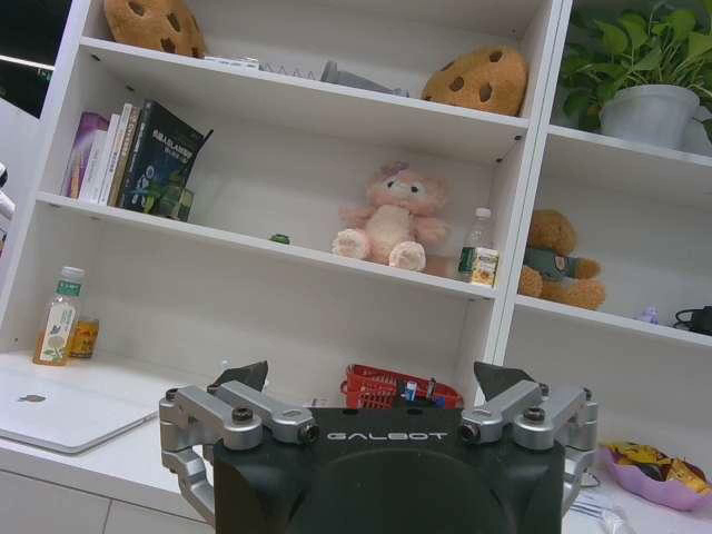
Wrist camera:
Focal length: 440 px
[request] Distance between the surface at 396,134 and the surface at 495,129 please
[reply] Approximately 23 centimeters
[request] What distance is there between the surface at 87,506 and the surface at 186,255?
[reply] Approximately 69 centimeters
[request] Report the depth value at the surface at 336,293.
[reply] Approximately 109 centimeters
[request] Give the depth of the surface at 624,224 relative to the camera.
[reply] Approximately 107 centimeters
